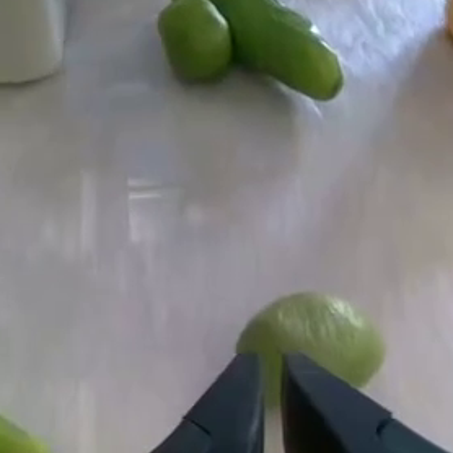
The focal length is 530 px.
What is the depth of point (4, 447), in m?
0.175
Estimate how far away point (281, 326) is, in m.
0.203
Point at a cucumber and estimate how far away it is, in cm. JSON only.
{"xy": [282, 51], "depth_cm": 32.5}
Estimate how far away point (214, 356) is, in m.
0.239
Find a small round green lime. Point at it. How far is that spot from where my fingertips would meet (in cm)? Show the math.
Where the fingertips would meet: at (280, 373), depth ≈ 10.9 cm
Small round green lime: at (193, 23), depth ≈ 32.7 cm
Ahead = object depth - fingertip depth = 32.7 - 10.9 = 21.8 cm
Right of the fingertips ≈ -3.3 cm
Down from the fingertips ≈ -17.9 cm
Distance = sqrt(ahead^2 + right^2 + down^2) = sqrt(21.8^2 + (-3.3)^2 + (-17.9)^2) = 28.4 cm
